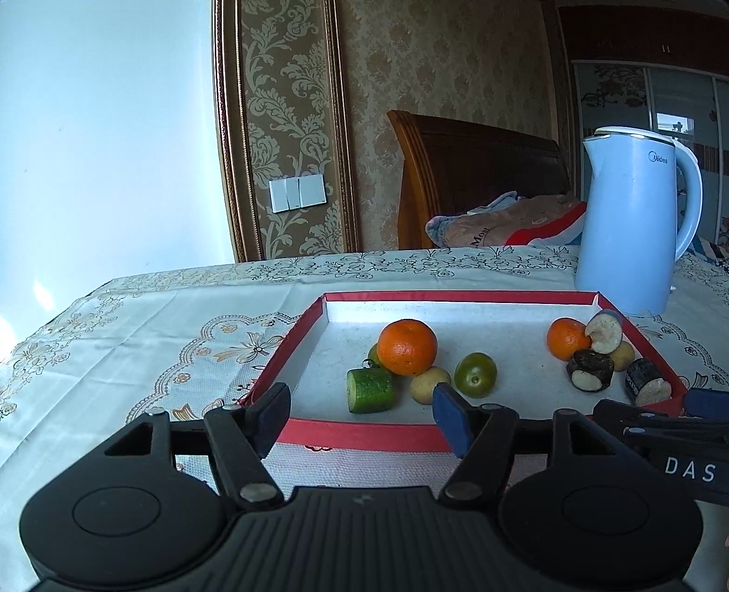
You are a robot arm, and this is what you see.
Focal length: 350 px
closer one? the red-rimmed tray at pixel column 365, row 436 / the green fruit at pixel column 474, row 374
red-rimmed tray
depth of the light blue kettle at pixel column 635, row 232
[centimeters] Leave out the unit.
32.4
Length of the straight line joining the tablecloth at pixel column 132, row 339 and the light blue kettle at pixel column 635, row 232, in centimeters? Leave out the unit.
64.4
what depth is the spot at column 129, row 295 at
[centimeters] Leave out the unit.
53.6
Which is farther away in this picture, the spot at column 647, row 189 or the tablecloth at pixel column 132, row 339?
tablecloth at pixel column 132, row 339
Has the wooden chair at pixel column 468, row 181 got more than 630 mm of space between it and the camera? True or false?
True.
